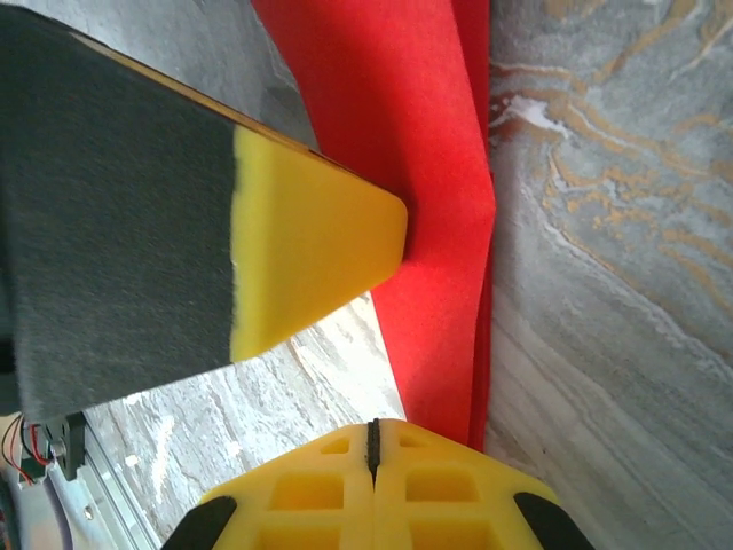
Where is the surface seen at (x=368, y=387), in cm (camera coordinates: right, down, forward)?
(0.0, 2.8, 11.0)

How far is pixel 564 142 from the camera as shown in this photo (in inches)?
2.78

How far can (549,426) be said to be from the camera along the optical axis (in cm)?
8.0

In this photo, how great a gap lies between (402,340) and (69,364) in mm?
60

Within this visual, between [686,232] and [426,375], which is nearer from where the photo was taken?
[686,232]

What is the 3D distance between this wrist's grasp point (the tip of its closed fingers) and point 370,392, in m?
0.018

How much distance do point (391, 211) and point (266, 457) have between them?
0.105 metres

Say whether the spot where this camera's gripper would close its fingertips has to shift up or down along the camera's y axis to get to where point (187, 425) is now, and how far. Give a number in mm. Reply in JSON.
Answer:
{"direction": "down", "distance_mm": 28}

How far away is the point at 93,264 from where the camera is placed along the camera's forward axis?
0.198 ft

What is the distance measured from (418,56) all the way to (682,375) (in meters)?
0.068

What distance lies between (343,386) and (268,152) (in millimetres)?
72

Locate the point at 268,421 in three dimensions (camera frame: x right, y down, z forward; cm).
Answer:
(-3.2, 4.7, 14.4)

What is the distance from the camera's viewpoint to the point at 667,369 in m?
0.066

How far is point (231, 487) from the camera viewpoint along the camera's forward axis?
67mm

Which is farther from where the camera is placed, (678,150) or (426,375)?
(426,375)

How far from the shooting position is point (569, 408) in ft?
0.253

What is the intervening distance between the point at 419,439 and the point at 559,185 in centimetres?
5.0

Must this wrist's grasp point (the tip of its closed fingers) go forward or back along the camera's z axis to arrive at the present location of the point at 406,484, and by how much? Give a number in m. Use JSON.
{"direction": "back", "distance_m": 0.024}

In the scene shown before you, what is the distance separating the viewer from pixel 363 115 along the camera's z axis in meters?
0.095

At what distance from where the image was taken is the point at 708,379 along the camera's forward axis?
6.3 centimetres

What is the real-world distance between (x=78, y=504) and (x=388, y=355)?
0.372 metres

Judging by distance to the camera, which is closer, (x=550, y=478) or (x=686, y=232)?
(x=686, y=232)

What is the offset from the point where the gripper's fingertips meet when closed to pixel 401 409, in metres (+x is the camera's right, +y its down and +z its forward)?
(0.007, -0.004, 0.011)

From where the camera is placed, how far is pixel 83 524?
1.134ft

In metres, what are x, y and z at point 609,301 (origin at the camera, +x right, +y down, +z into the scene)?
(0.038, 0.004, 0.070)
